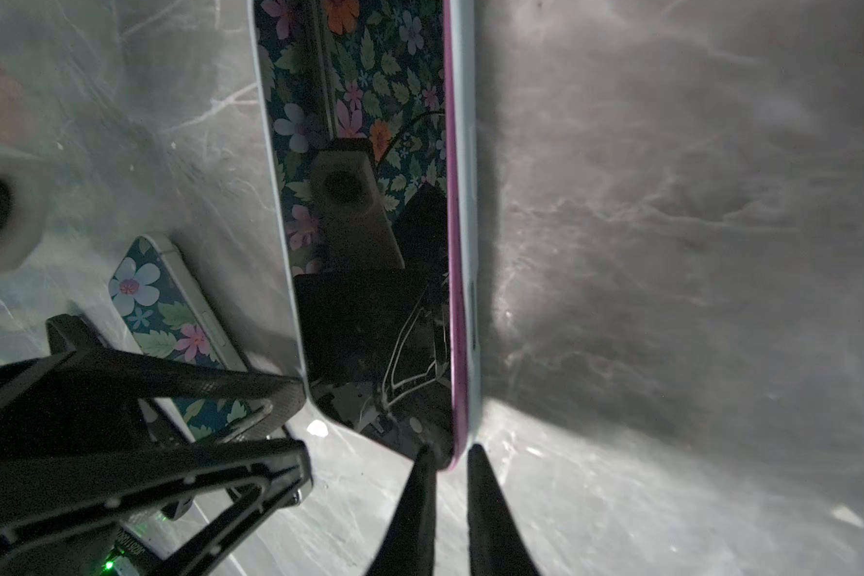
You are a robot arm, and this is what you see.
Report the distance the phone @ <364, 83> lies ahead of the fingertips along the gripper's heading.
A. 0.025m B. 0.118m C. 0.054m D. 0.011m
C

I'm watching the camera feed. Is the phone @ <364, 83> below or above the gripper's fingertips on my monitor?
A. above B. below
A

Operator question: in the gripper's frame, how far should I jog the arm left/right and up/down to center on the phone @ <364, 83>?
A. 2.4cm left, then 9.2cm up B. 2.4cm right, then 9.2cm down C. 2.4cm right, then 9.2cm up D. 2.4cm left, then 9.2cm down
A

